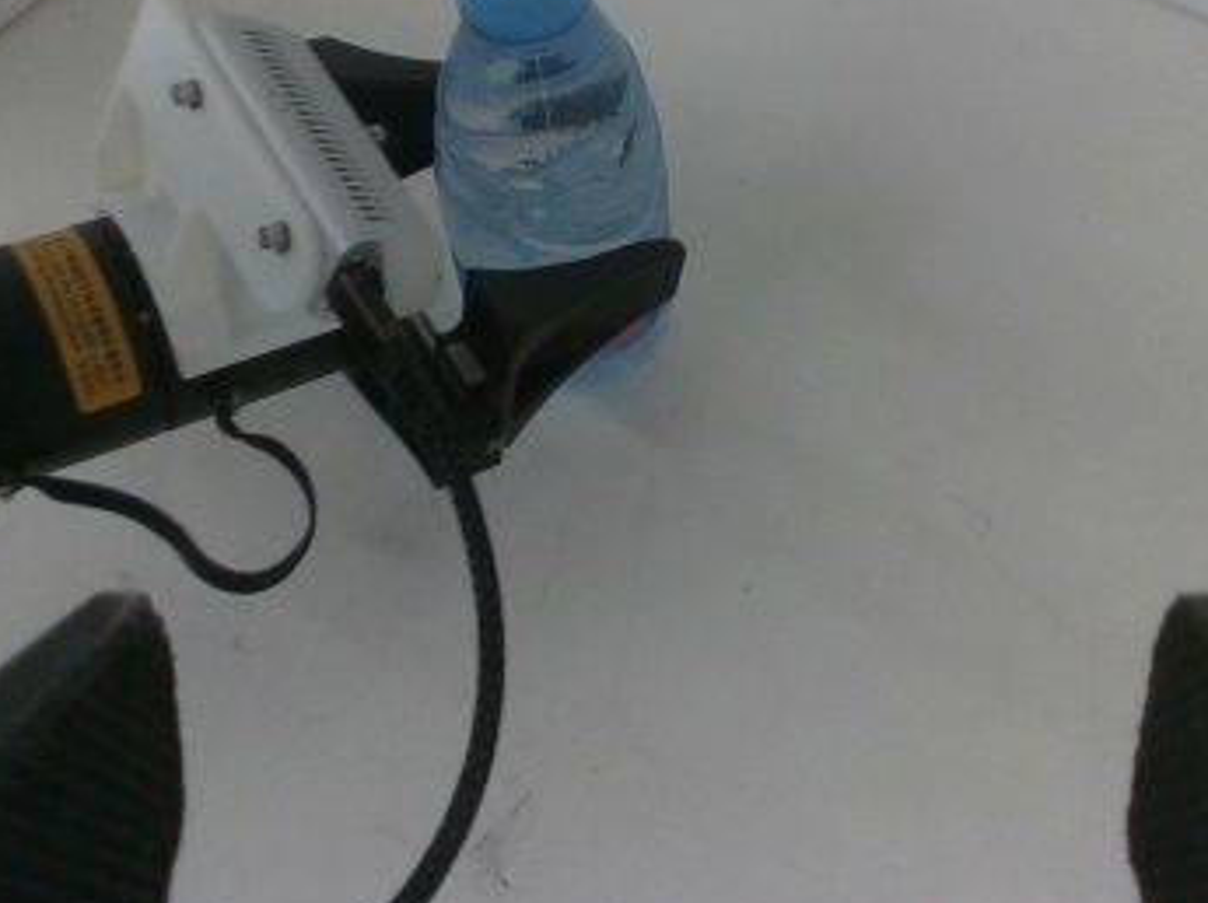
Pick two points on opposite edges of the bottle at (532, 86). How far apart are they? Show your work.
Actual size ≈ 5.2 cm
Endpoints: (439, 102), (639, 68)
Apparent size = √((639 - 439)² + (102 - 68)²) = 203 px
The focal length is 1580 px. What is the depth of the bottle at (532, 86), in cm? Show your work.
Depth = focal length · actual size / apparent size = 1580 · 5.2 / 203 = 40.5 cm
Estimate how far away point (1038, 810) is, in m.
0.411
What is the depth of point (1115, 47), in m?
0.555
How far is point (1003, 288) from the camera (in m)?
0.502
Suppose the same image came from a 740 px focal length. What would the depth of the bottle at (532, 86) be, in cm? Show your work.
Depth = focal length · actual size / apparent size = 740 · 5.2 / 203 = 19.0 cm
